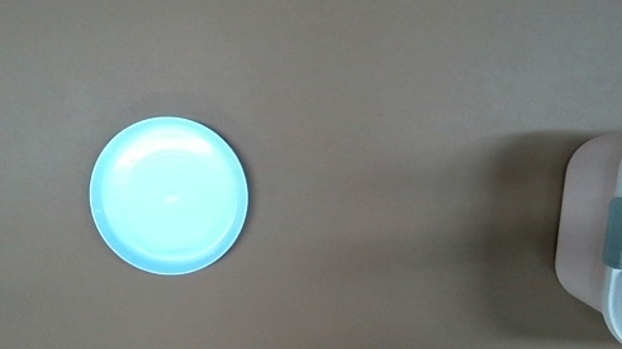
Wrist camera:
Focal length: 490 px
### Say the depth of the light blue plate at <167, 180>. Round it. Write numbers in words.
Twenty-three inches.

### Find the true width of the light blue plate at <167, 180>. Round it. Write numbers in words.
Seven inches.

